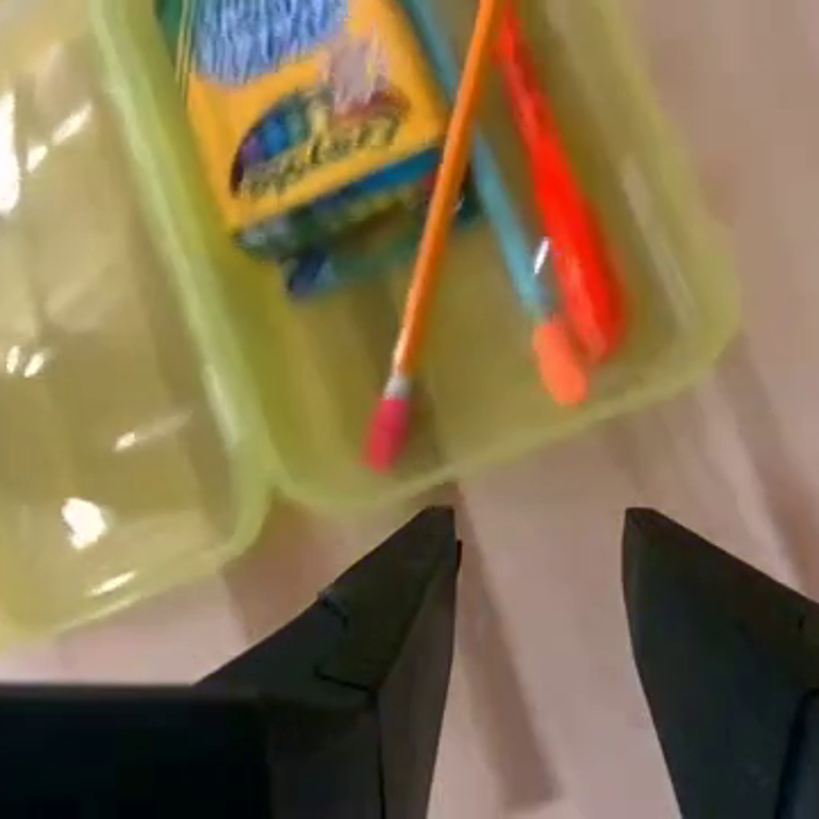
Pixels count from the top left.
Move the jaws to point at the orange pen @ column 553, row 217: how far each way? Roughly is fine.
Correction is 1 cm to the right and 4 cm up.

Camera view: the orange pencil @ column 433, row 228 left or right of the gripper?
I'm going with left.

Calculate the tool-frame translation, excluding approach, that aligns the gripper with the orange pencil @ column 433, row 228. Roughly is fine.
The alignment correction needed for the orange pencil @ column 433, row 228 in the gripper frame is 3 cm to the left and 3 cm up.

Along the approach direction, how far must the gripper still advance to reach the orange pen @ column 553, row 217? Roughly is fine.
13 cm from the fingertips.

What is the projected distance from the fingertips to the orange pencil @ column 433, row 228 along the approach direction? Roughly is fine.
I'd say 13 cm.

